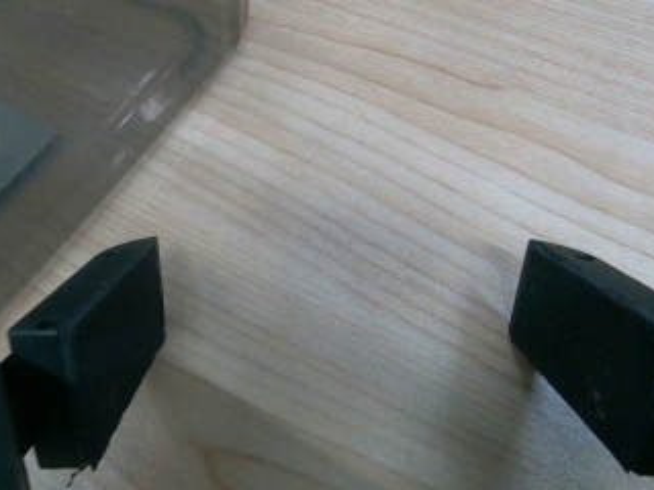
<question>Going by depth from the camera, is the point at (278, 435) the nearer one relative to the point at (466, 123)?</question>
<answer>Yep</answer>
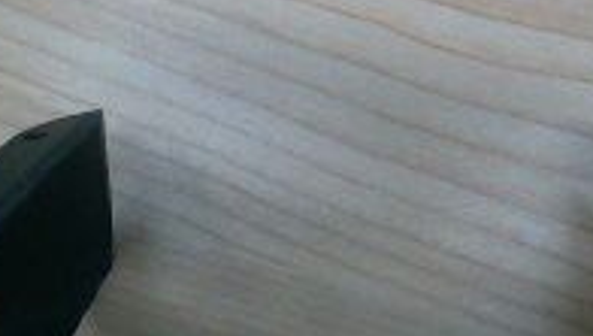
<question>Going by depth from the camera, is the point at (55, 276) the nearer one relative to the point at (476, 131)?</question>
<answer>Yep</answer>
